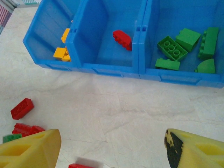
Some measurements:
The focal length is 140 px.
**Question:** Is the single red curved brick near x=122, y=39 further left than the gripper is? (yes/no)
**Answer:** No.

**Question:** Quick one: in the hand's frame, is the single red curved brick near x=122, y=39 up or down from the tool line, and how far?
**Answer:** 0.021 m up.

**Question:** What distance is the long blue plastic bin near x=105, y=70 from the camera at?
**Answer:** ~0.319 m.

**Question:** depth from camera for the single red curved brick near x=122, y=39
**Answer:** ~0.348 m.

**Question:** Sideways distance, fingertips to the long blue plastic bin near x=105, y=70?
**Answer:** 0.015 m left.

